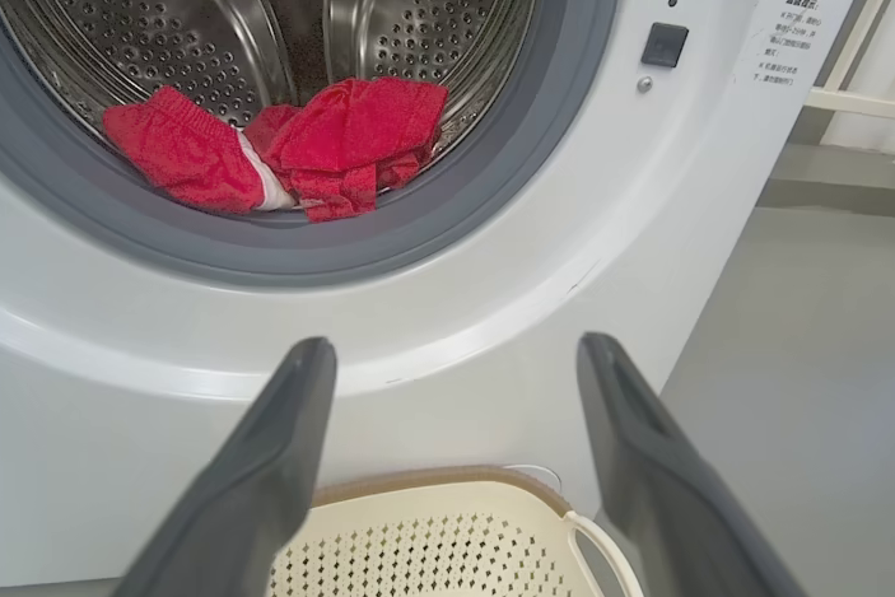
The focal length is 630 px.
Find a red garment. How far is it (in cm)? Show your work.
Pixel: (344, 148)
Opposite edges: (276, 175), (439, 116)
Span in pixels = sqrt((439 - 276)**2 + (175 - 116)**2) = 173 px
True span ~ 11.1 cm
Distance = focal length * true span / span in pixels = 630 * 11.1 / 173 = 40.4 cm
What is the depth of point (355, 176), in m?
0.40
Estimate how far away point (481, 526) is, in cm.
50.0
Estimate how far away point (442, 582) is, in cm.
51.6
